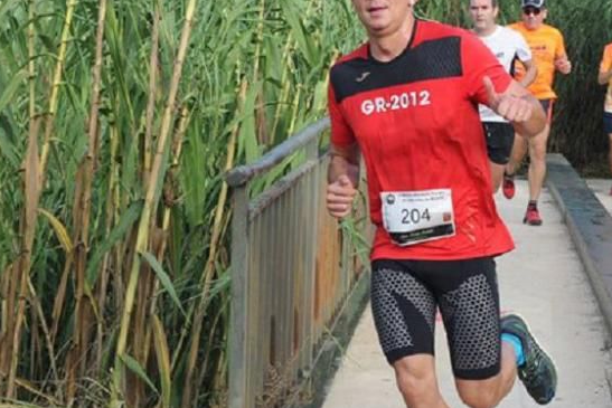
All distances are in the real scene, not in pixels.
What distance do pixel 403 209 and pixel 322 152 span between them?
2587 millimetres

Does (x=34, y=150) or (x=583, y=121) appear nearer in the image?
(x=34, y=150)

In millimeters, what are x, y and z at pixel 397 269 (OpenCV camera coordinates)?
(280, 202, 5102)

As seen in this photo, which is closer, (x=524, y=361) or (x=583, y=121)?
(x=524, y=361)

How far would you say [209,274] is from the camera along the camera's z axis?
5.33m

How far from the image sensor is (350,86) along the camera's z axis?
5.06 meters

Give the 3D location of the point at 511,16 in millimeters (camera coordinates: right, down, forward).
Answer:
(2248, -2055, 18206)

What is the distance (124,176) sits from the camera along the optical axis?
5.13m

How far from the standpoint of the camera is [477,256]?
5.06 meters

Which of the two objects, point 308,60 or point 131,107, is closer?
point 131,107

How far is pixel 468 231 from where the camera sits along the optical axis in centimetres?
504

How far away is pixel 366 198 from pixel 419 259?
12.0ft

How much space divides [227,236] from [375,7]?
1003 millimetres

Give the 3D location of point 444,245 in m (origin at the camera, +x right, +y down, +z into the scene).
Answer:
(0.42, 0.12, 5.01)

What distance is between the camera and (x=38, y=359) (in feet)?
17.5

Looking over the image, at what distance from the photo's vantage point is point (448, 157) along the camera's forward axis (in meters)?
4.98

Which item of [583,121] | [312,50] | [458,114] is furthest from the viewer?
[583,121]

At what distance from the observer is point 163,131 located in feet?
16.5

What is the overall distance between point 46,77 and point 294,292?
1409mm

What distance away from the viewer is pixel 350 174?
532cm

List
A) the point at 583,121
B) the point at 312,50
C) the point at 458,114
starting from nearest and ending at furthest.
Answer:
the point at 458,114 → the point at 312,50 → the point at 583,121

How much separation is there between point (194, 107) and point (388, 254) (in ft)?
2.55

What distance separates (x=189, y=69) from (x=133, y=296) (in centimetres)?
78
